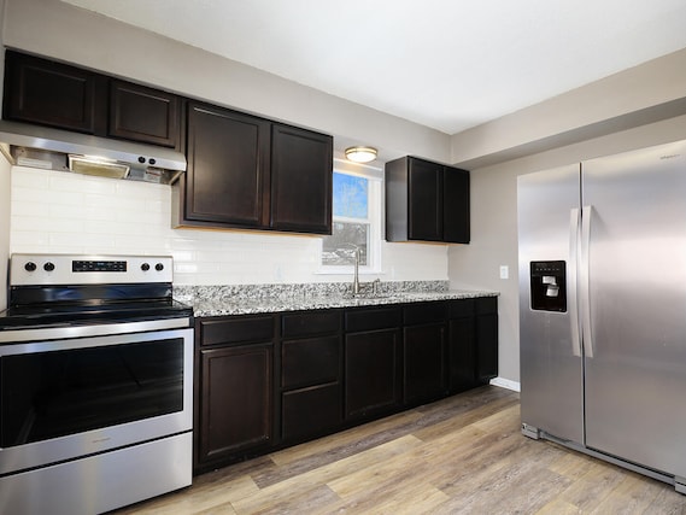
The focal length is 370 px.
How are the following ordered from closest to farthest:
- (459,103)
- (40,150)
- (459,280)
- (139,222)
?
(40,150) → (139,222) → (459,103) → (459,280)

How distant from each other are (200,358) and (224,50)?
1.96 m

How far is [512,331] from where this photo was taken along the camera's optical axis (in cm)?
374

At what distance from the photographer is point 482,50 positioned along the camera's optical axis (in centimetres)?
240

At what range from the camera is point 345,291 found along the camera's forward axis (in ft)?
11.4

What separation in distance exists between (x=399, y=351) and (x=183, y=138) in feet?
7.29

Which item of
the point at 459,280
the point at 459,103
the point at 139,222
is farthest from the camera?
the point at 459,280

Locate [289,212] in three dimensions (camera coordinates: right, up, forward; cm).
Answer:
(-40, 34, 283)

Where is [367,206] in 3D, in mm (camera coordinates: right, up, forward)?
(249, 521, 3837)

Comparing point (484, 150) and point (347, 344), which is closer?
point (347, 344)

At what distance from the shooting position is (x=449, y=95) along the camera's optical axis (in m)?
3.06

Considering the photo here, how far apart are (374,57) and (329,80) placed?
44 centimetres

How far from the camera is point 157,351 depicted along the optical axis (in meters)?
1.95

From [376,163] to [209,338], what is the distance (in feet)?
8.20

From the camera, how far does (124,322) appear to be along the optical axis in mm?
1834

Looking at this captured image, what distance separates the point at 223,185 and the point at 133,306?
3.21ft

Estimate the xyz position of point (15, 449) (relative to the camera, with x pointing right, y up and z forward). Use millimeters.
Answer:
(-1392, -814, 1600)

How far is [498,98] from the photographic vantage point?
10.1 feet

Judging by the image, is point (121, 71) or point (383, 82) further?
point (383, 82)

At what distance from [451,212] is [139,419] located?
330 cm

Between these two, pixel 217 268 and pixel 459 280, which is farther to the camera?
pixel 459 280

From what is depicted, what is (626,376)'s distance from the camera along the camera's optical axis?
217 cm

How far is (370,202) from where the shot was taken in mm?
3858
